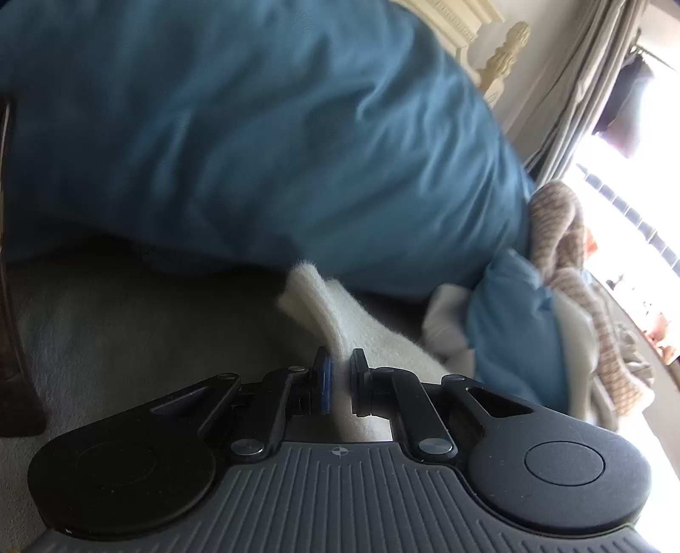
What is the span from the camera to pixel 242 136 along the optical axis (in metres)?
0.151

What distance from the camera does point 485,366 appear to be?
23.2cm

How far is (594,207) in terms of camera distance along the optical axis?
1.625 meters

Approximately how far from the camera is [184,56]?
0.374ft

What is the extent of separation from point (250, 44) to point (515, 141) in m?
1.424

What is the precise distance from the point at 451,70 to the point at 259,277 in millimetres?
287

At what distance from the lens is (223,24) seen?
117 mm

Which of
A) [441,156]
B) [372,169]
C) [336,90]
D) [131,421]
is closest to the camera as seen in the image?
[131,421]

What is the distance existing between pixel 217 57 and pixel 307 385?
16.1 cm

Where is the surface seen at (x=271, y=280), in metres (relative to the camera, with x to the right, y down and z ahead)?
(-0.060, 0.000, 0.265)

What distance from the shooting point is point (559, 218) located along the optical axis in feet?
1.185

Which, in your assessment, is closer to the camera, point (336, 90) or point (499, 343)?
point (336, 90)

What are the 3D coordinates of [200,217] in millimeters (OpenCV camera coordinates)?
(-79, -35, 162)

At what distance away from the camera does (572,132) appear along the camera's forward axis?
3.418 feet

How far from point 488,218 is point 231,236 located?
23.9 centimetres

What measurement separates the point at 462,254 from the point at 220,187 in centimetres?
21.6

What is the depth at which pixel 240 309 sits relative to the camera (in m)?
0.229

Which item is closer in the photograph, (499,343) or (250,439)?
(250,439)

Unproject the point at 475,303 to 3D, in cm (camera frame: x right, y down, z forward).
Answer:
(12.5, 2.1, 27.7)

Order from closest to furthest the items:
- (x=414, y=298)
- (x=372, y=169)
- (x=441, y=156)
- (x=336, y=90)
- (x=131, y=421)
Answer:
(x=131, y=421) < (x=336, y=90) < (x=372, y=169) < (x=441, y=156) < (x=414, y=298)

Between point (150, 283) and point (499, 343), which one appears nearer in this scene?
point (150, 283)

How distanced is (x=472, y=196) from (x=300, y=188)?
171 mm

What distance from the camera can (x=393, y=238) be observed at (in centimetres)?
23.4
